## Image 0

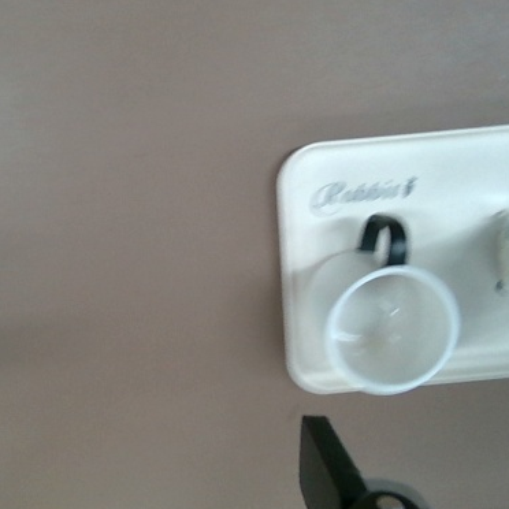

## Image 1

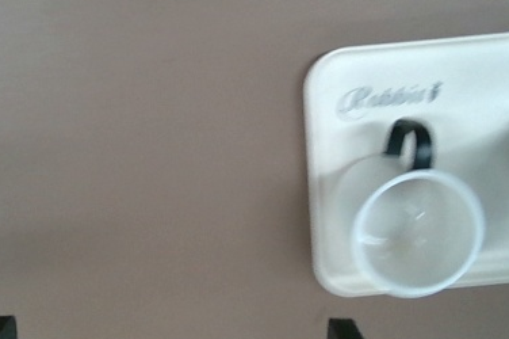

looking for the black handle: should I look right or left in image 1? Right
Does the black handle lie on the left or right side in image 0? Right
